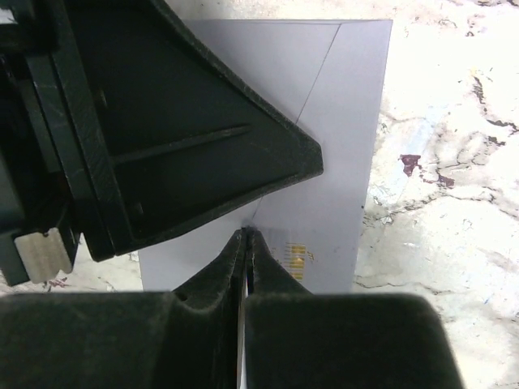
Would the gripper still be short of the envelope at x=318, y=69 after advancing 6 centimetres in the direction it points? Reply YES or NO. NO
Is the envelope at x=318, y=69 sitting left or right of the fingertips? The envelope at x=318, y=69? right.
